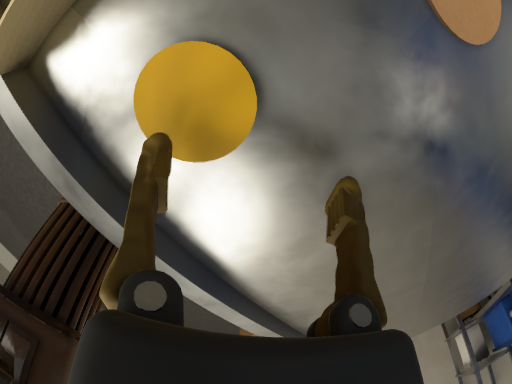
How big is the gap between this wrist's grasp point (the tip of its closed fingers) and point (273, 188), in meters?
0.040

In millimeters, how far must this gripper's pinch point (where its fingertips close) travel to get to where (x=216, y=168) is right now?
38

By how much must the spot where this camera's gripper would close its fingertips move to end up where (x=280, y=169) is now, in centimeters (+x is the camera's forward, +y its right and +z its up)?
(2.6, 1.8, 0.5)

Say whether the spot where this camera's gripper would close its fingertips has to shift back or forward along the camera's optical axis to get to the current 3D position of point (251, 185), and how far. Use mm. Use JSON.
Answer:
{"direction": "forward", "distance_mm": 34}

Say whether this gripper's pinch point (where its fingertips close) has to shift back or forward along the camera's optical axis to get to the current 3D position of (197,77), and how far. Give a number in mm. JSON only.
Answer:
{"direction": "back", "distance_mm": 19}

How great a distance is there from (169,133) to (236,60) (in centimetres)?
6.3

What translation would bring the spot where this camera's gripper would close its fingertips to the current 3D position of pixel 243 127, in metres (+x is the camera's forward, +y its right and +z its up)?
(0.001, -0.007, 0.028)

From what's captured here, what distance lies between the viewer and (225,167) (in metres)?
0.160

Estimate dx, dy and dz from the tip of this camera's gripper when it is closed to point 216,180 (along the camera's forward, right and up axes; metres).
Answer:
(0.032, -0.029, -0.003)

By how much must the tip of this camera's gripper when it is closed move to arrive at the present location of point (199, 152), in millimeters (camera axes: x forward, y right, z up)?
(11, -37, 15)

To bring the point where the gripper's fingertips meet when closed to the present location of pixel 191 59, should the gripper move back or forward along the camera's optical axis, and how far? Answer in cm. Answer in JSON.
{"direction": "back", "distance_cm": 2.6}

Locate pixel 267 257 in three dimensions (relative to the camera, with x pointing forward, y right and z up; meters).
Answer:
(0.224, 0.012, -0.067)

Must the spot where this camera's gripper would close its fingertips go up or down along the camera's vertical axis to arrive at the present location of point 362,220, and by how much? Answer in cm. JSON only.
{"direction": "down", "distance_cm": 2.7}

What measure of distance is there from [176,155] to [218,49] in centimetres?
7.5

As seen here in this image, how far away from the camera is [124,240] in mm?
64

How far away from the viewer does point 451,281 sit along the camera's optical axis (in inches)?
12.12

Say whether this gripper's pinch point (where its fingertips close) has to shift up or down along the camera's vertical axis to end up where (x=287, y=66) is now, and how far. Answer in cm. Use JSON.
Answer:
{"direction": "up", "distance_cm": 6.2}

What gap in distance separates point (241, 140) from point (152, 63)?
75 mm

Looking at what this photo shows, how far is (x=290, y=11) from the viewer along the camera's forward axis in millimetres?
97

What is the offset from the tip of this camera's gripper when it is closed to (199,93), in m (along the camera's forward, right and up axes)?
(-0.013, -0.033, 0.047)
